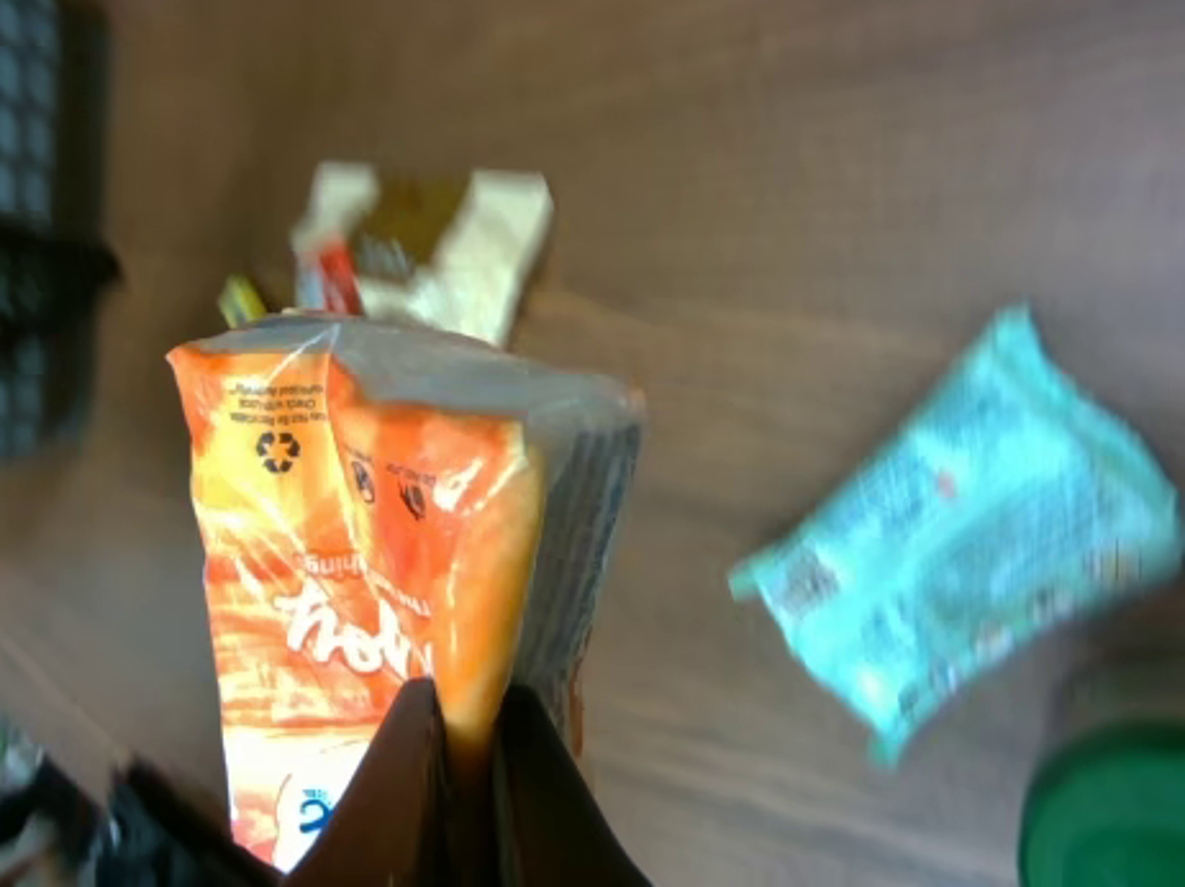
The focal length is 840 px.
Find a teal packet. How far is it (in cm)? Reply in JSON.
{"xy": [1004, 524], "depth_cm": 23.6}
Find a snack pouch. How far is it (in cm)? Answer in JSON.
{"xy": [416, 462], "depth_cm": 8.7}
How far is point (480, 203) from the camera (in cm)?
37.8
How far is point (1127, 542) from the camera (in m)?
0.216
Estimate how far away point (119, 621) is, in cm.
61.2
